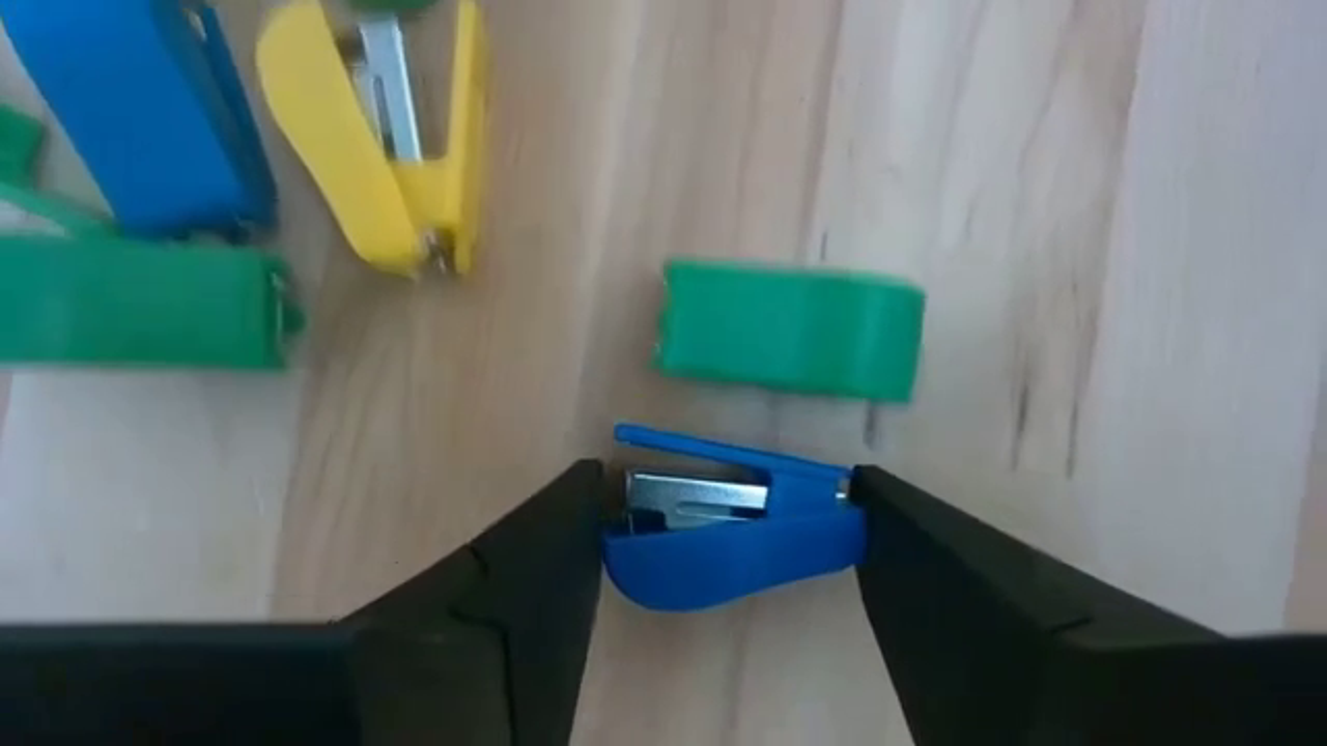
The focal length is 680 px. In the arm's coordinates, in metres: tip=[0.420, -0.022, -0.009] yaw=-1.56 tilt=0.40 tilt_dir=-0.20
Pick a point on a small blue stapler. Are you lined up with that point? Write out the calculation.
Small blue stapler: at (737, 548)
Going straight down, the gripper lands at: (731, 490)
Offset right in the image ≈ -0.002 m
Offset up in the image ≈ -0.006 m
Image right, in the arm's axes = (cos(yaw), sin(yaw)) = (cos(-1.56), sin(-1.56)) = (0.011, -1.000)
Image up, in the arm's axes = (-sin(yaw), cos(yaw)) = (1.000, 0.011)
Move = offset right * image right + offset up * image up = -0.002 * (0.011, -1.000) + (-0.006) * (1.000, 0.011) = (-0.006, 0.002) m
Goal = tip + move = (0.420, -0.022) + (-0.006, 0.002) = (0.414, -0.020) m
Distance to move = sqrt((-0.006)^2 + 0.002^2) = 0.006 m
Lined up (within 0.02 m)? 0.006 < 0.02, so yes
